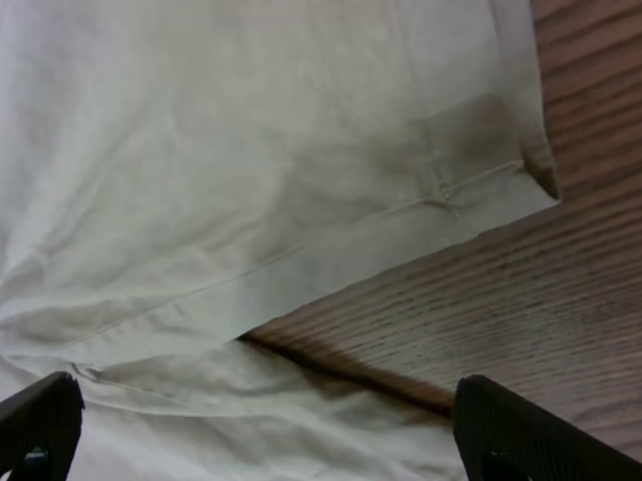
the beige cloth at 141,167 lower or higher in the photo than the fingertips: Higher
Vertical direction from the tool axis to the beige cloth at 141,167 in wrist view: Up
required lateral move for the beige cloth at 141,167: Left
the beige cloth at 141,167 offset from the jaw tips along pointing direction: 0.13 m
